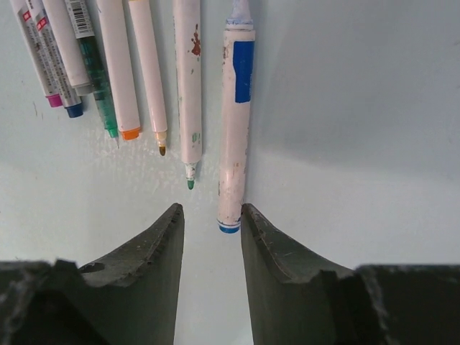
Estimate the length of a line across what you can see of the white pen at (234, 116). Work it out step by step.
Actual span ~ 1.3 cm
Edges: (222, 116), (248, 117)
Span in pixels = sqrt((248 - 222)**2 + (117 - 116)**2) = 26 px
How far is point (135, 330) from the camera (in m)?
0.07
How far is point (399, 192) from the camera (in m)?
0.16
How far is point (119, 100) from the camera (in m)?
0.17
